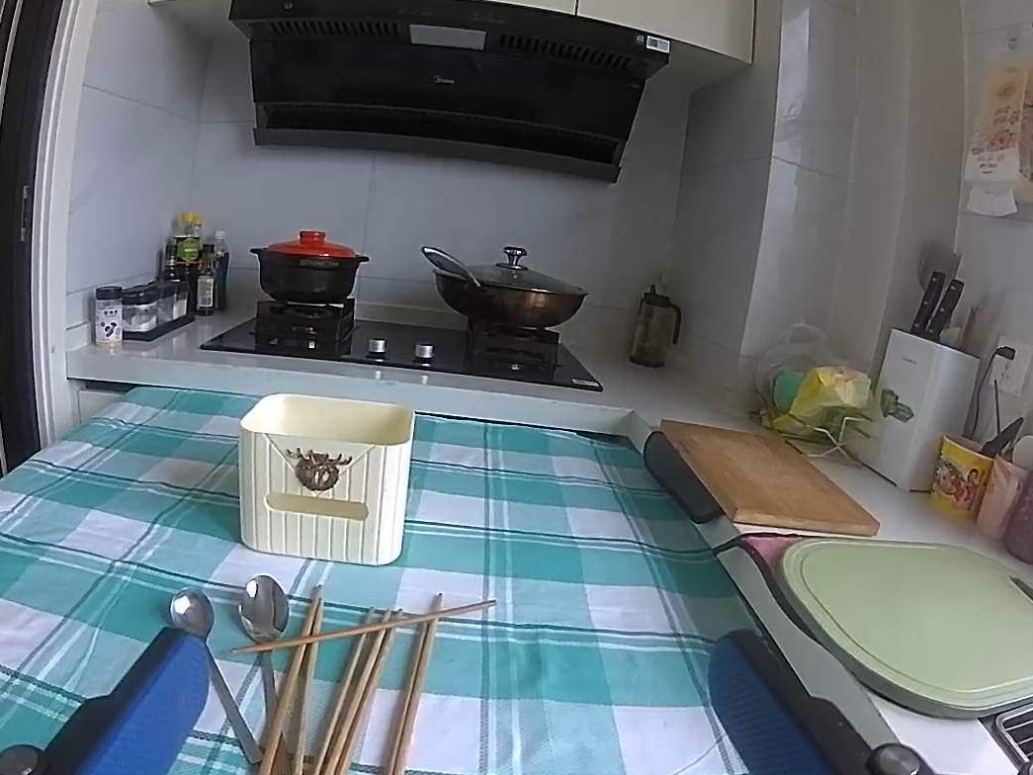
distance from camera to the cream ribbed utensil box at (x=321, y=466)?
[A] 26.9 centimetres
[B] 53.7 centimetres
[B]
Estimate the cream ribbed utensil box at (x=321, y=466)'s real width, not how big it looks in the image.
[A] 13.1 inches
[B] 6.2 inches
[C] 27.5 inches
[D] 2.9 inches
[B]
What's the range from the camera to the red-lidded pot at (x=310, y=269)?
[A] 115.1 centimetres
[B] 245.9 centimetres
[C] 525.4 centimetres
[A]
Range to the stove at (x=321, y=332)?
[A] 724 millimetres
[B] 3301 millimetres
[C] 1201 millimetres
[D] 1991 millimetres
[C]
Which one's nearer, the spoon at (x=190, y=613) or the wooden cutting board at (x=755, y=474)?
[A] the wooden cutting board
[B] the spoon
[B]
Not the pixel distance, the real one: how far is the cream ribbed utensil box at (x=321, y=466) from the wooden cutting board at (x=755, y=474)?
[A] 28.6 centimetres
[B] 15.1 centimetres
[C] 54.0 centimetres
[C]
